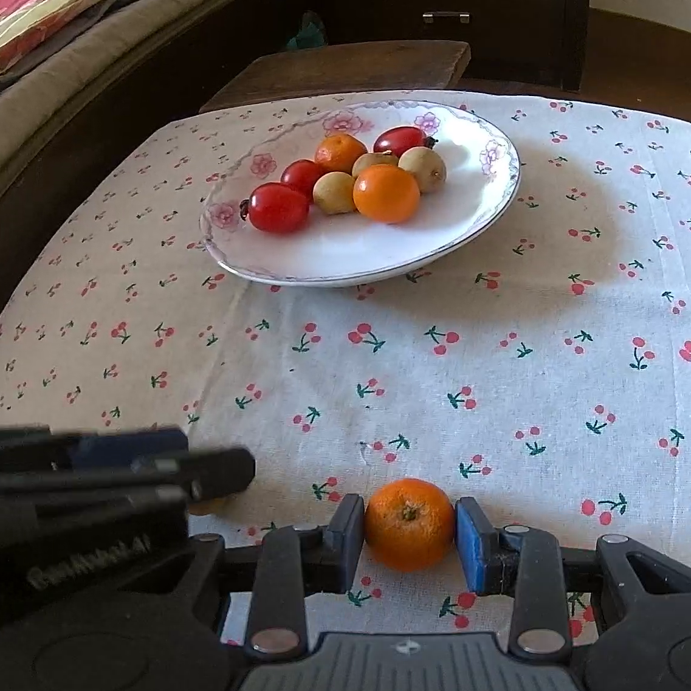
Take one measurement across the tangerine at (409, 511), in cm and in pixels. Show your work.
True size ~ 2.9 cm
Edges: (409, 478), (409, 571)
Size in pixels = 571 - 478 = 93 px
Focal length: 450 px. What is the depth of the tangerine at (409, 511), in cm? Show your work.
Depth = focal length * true size / size in pixels = 450 * 2.9 / 93 = 14.0 cm
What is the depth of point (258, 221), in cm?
23.3
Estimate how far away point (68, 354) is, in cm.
23.5
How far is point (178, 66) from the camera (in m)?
0.423
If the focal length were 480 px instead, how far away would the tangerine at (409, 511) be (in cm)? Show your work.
Depth = focal length * true size / size in pixels = 480 * 2.9 / 93 = 15.0 cm
